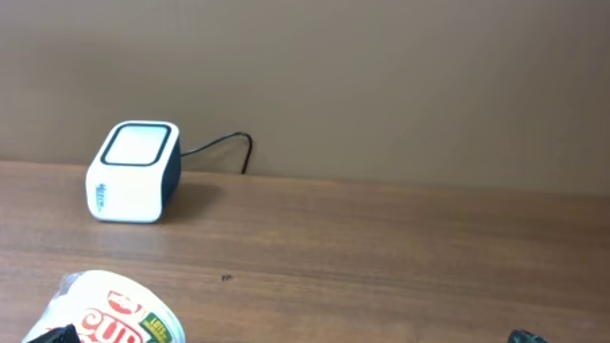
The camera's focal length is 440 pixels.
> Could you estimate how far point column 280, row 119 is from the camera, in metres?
0.608 m
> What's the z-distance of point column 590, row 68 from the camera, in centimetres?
55.0 cm
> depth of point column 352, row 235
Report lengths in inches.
19.5 in
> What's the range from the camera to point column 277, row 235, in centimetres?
49.0 cm
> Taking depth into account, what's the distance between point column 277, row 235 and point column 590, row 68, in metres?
0.434 m
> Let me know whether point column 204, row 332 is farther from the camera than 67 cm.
no
